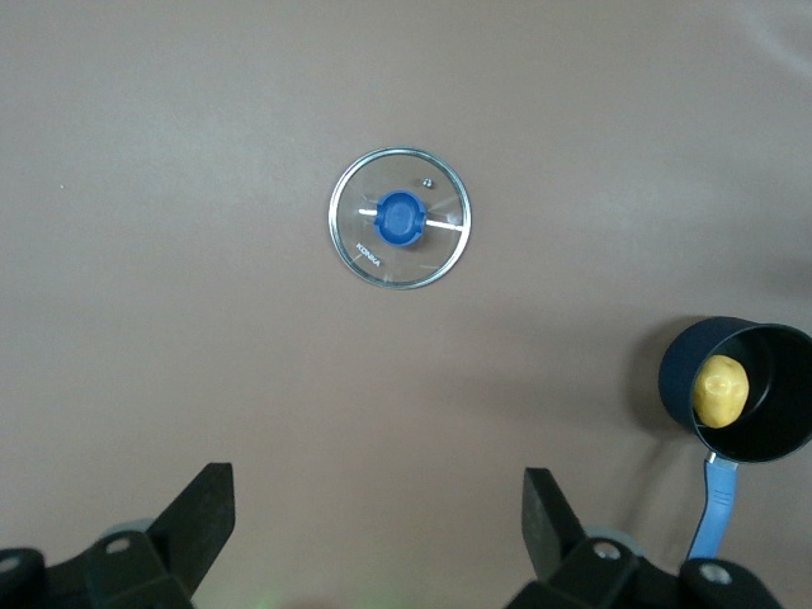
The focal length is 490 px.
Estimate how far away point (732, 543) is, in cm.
68.4
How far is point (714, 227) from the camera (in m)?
0.619
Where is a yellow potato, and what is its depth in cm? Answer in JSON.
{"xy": [718, 390], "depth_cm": 60.3}
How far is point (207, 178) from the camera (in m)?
0.591
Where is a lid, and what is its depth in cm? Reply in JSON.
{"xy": [400, 218], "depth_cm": 55.0}
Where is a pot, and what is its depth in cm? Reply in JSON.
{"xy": [768, 438], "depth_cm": 61.1}
